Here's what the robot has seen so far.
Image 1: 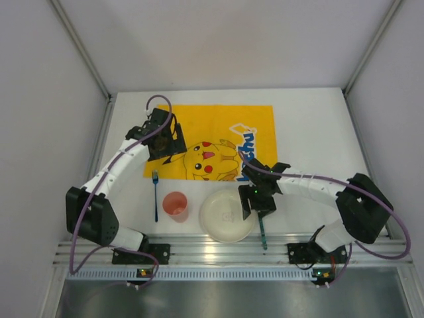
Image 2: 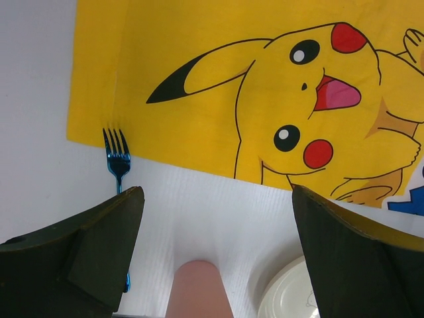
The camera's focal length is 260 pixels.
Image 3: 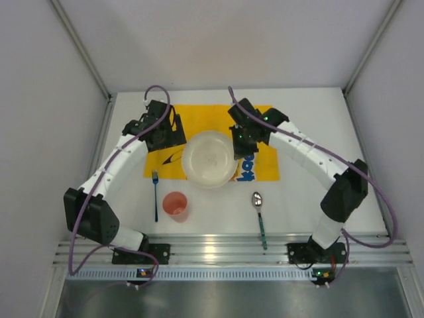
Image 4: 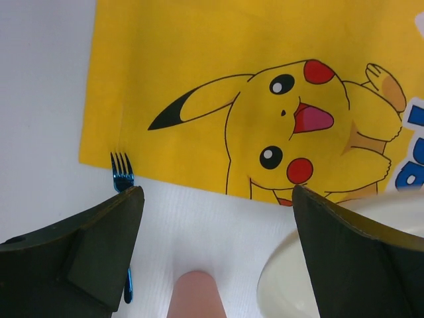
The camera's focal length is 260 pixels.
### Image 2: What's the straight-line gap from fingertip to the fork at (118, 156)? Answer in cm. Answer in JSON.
{"answer_cm": 15.8}

